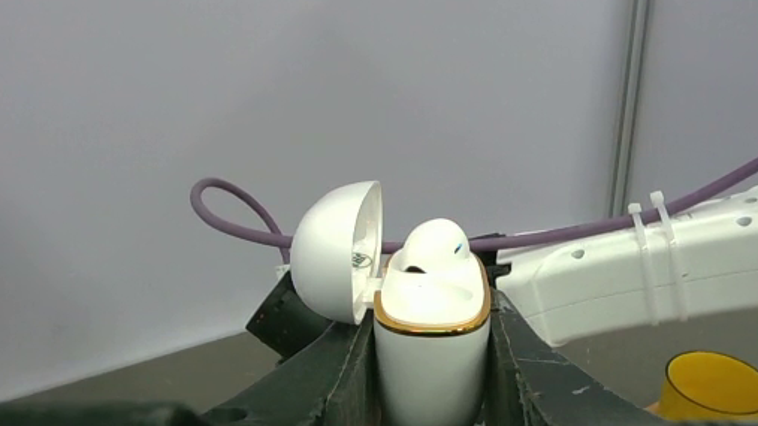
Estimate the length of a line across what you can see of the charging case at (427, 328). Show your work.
Real size ~ 5.2 cm
Edges: (331, 193), (481, 404)
Apparent size = sqrt((481 - 331)**2 + (404 - 193)**2) = 259 px
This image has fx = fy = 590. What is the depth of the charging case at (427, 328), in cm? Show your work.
Depth = focal length * real size / apparent size = 590 * 5.2 / 259 = 11.8 cm
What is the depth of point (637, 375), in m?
0.659
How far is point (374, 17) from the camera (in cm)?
74.8
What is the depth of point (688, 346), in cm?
71.1
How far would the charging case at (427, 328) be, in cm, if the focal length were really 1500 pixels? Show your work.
Depth = focal length * real size / apparent size = 1500 * 5.2 / 259 = 30.1 cm
